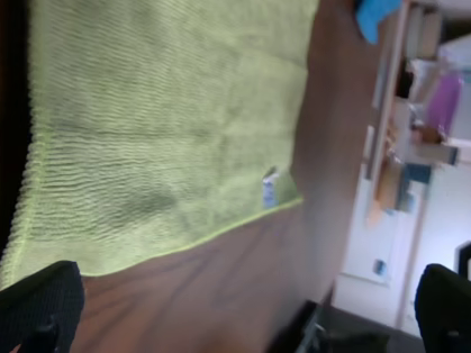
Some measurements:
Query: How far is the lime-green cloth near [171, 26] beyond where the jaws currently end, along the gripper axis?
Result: Along where the gripper points, the separation between its tips and the lime-green cloth near [171, 26] is 12.3 centimeters.
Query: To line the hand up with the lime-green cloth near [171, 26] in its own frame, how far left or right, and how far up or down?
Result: In the gripper's frame, pointing the fingers straight at the lime-green cloth near [171, 26] calls for a shift of 3.7 centimeters to the left and 4.8 centimeters up.
